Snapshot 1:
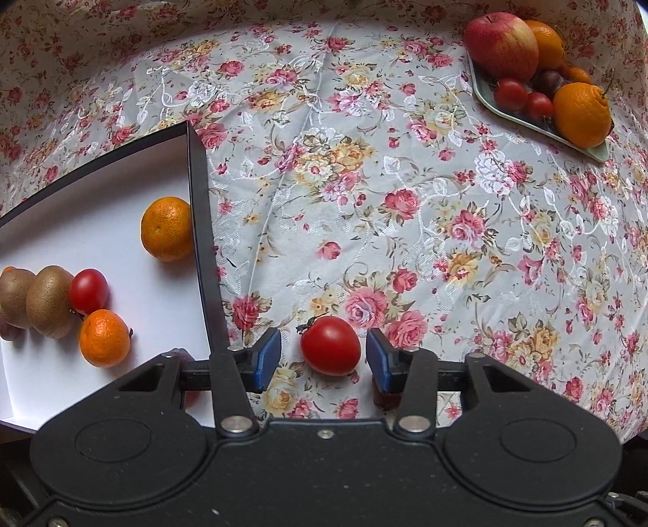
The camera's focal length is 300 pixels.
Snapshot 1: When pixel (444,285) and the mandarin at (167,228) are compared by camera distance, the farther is pixel (444,285).
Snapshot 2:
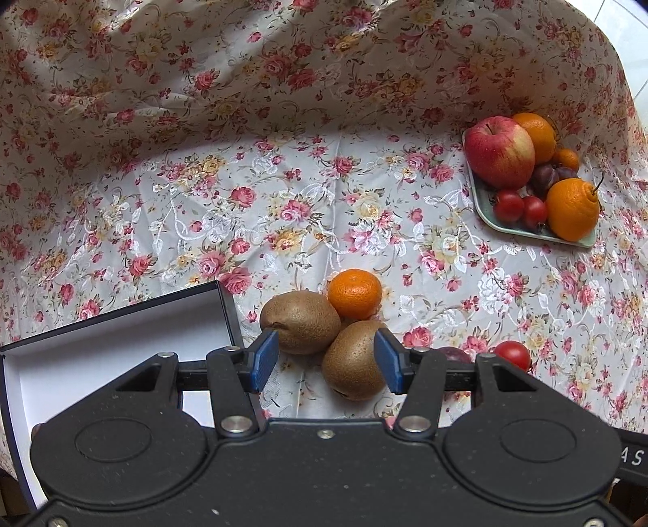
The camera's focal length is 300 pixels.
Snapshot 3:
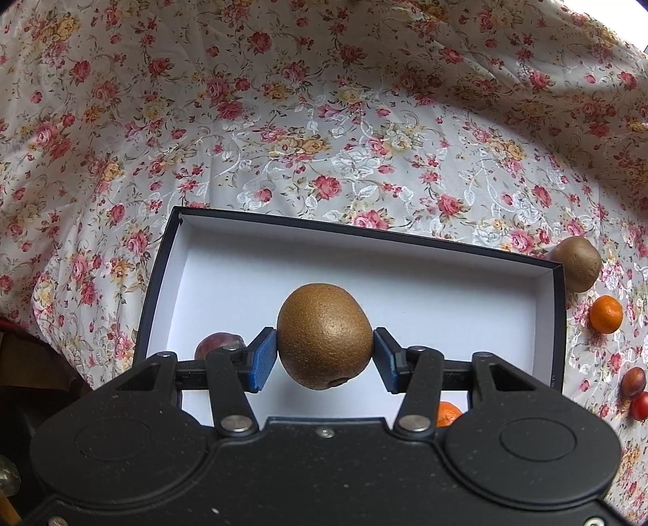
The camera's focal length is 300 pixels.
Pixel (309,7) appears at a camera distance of 23.9 centimeters.
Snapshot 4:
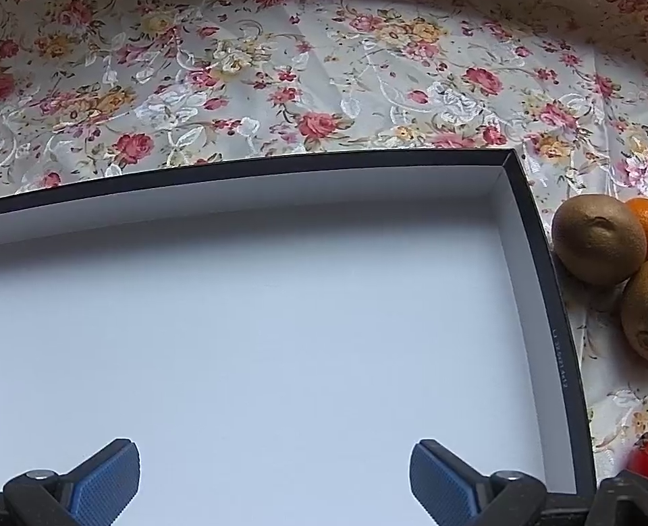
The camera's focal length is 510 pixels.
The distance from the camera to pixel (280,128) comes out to 28.7 centimeters.
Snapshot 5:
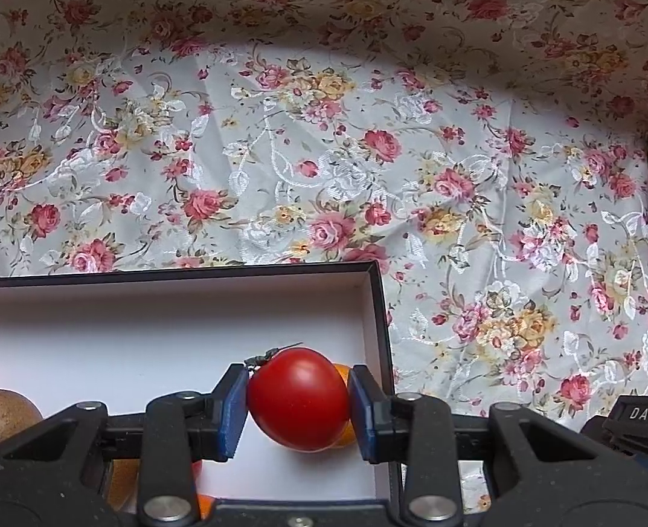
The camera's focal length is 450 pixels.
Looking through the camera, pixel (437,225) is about 27.4 centimeters away.
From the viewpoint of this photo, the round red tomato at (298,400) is 12.4 centimeters away.
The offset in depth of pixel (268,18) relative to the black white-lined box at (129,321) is 7.8 centimeters.
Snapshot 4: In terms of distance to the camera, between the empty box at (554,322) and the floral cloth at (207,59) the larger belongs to the floral cloth.
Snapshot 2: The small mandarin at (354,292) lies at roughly 21.1 centimeters from the camera.
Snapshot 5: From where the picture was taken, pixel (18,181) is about 26.2 centimeters away.
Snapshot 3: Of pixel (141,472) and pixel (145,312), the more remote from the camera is pixel (145,312).
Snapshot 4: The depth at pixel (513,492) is 8.6 centimeters.
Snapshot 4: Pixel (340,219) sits 25.6 centimeters from the camera.
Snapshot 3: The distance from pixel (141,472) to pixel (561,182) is 40.0 centimeters.
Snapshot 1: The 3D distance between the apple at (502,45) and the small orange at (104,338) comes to 37.8 centimeters.
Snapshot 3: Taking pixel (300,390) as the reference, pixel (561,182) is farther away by 5.4 centimeters.
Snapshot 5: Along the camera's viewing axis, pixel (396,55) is 32.0 centimeters out.
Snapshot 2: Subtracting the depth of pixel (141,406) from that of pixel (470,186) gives 22.1 centimeters.
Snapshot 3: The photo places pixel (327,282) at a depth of 23.0 centimeters.
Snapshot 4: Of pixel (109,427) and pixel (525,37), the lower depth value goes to pixel (109,427).
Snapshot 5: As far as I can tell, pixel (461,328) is 25.2 centimeters from the camera.
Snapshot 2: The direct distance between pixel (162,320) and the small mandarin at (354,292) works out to 16.1 centimeters.
